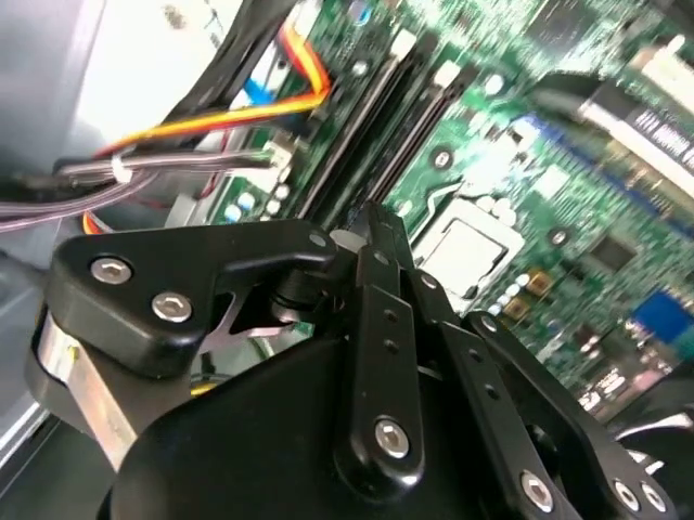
Between the spot at 578,148 and the spot at 501,170, what's the distance?
1) 3.4 centimeters
2) 5.5 centimeters
Answer: 1) 3.4 centimeters
Depth of the spot at 618,272 from the viewer?
1) 12.1 centimeters
2) 6.4 centimeters
3) 22.8 centimeters
Answer: 3) 22.8 centimeters
Compute the depth of the spot at 578,148 in camera coordinates.
1) 18.6 centimeters
2) 32.0 centimeters
Answer: 1) 18.6 centimeters
depth of the spot at 359,163
1) 42.2 centimeters
2) 9.7 centimeters
3) 20.2 centimeters
Answer: 3) 20.2 centimeters
What's the distance from my viewpoint to the spot at 625,122?
1) 19.1 centimeters
2) 12.7 centimeters
Answer: 2) 12.7 centimeters
Report the depth value at the spot at 69,472.
1) 206.5 centimeters
2) 46.8 centimeters
3) 98.3 centimeters
4) 22.3 centimeters
Answer: 4) 22.3 centimeters
